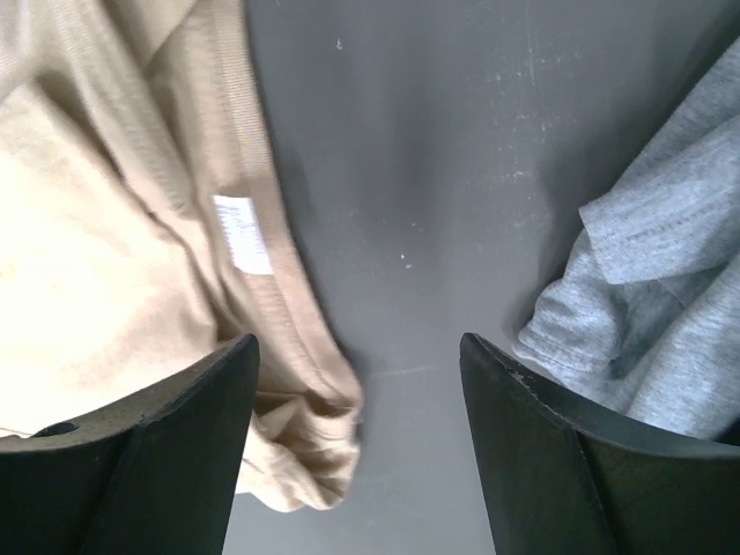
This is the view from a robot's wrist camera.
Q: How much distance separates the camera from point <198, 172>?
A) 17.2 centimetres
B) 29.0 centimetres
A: A
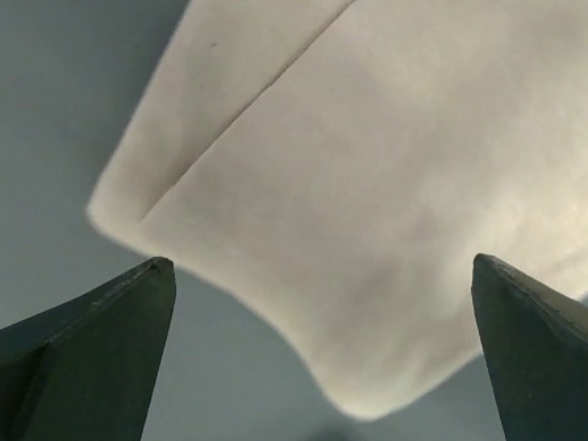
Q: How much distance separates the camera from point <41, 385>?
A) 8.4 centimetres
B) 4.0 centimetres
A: A
